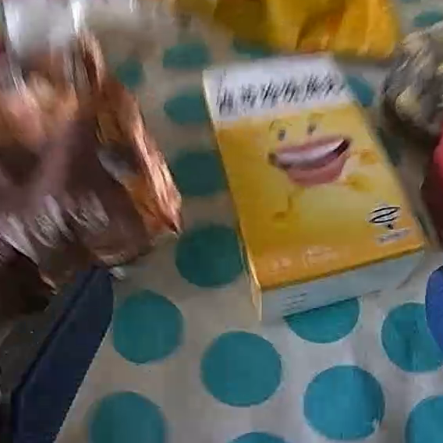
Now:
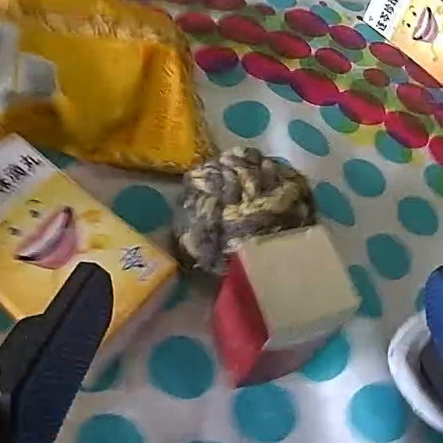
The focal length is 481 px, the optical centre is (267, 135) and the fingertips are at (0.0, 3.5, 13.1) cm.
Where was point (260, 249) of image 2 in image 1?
out of view
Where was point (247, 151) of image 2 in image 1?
out of view
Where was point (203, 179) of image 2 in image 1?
[419, 40]
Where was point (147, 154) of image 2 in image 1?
[352, 41]
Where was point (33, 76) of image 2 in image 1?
out of view
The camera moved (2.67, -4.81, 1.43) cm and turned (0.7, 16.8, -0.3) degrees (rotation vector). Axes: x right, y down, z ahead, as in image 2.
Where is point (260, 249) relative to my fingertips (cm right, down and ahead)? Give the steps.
Same point in image 1: out of view, so can't triangulate
Estimated depth ≈ 13.0 cm
Right of the camera = (x - centre x) * depth / focal length = (260 - 267) * 13.0 / 481 = -0.2 cm
Down from the camera = (y - centre y) * depth / focal length = (249 - 135) * 13.0 / 481 = 3.1 cm
From the fingertips = (right, down, depth) - fingertips = (-0.2, 3.1, 13.0) - (0.0, 3.5, 13.1) = (-0.2, -0.4, -0.1) cm
Between the fingers? yes
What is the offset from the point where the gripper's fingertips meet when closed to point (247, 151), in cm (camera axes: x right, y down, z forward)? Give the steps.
Same point in image 1: out of view, so can't triangulate
Estimated depth ≈ 17.7 cm
Right of the camera = (x - centre x) * depth / focal length = (247 - 267) * 17.7 / 481 = -0.7 cm
Down from the camera = (y - centre y) * depth / focal length = (151 - 135) * 17.7 / 481 = 0.6 cm
From the fingertips = (right, down, depth) - fingertips = (-0.7, 0.6, 17.7) - (0.0, 3.5, 13.1) = (-0.7, -2.9, 4.6) cm
Between the fingers? no
